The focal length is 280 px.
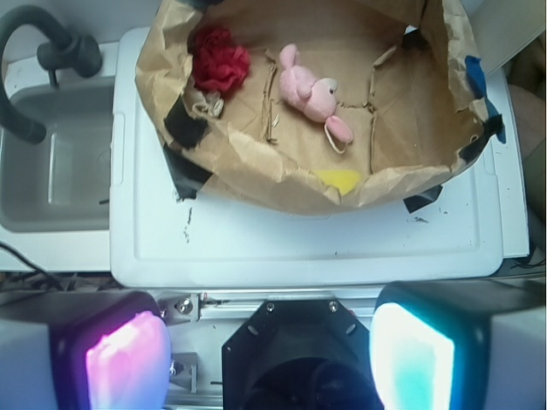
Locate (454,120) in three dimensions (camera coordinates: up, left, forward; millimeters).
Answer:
(81, -179, 248)

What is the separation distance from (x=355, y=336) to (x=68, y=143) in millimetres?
425

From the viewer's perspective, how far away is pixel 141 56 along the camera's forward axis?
0.677 ft

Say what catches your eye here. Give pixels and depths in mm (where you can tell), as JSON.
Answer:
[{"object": "sponge", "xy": [340, 181]}, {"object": "black faucet", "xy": [39, 51], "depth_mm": 299}, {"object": "grey sink", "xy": [51, 161], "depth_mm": 372}]

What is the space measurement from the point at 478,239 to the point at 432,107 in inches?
5.71

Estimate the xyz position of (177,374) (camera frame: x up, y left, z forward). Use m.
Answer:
(-0.166, 0.083, 0.274)

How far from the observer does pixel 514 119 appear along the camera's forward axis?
0.290 meters

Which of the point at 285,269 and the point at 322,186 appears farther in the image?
the point at 285,269

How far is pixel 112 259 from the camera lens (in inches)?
11.34

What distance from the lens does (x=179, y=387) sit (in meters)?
0.274

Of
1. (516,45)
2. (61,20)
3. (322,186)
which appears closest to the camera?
(322,186)

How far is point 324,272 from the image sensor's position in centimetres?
28.0

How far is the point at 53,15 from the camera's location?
0.281 m

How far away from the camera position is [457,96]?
0.195 meters

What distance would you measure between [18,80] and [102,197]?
0.616 ft

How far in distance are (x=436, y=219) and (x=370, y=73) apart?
0.165m

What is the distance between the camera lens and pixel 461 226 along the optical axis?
0.281 metres

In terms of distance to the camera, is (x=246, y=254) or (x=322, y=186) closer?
(x=322, y=186)
